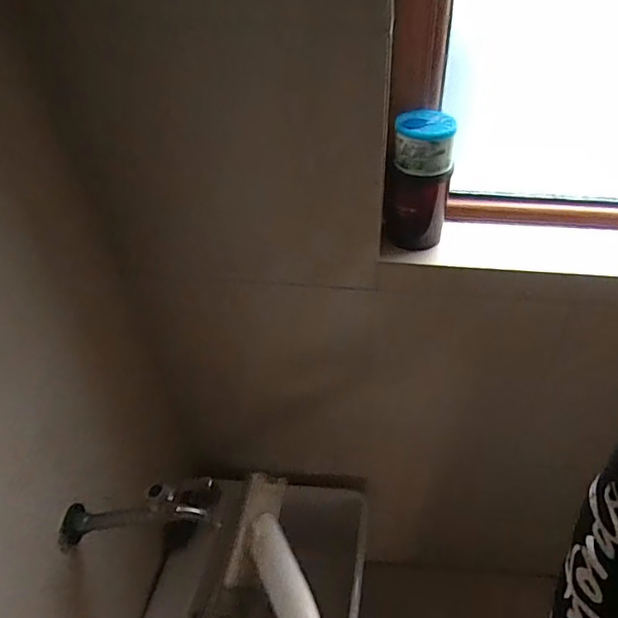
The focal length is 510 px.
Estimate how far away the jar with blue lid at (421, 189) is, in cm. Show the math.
Endpoints: (428, 109), (410, 251)
Physical span ~ 17.3 cm
Span in pixels = sqrt((428 - 410)**2 + (251 - 109)**2) = 143 px
Distance from the camera = focal length * physical span / span in pixels = 510 * 17.3 / 143 = 61.7 cm
